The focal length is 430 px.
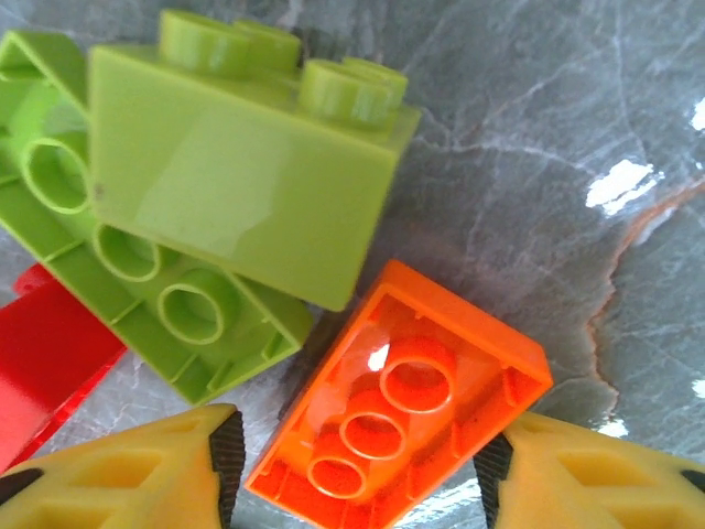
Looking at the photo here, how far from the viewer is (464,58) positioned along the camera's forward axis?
6.3 cm

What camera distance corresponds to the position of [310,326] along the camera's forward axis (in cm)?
8.0

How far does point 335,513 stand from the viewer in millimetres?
99

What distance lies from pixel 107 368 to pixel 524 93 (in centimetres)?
9.9

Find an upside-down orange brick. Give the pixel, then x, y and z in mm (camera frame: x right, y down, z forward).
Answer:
[413, 424], at (11, 33, 86)

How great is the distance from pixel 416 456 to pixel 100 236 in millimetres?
76

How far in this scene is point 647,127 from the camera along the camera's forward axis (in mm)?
62

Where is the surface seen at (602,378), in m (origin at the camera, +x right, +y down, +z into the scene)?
(0.046, 0.022, 0.081)

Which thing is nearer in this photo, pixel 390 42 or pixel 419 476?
pixel 390 42

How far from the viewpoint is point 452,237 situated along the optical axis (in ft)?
0.25

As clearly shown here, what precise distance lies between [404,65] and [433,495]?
9.7 cm

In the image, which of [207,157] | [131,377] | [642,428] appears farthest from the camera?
[131,377]

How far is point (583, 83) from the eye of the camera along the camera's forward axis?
0.200ft

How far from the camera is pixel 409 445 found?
0.09 metres

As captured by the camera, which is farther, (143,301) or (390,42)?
(143,301)

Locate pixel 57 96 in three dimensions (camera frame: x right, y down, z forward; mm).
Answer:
(-48, -26, 68)

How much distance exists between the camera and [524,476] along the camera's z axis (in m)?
0.07

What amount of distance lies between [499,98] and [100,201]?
0.182 feet
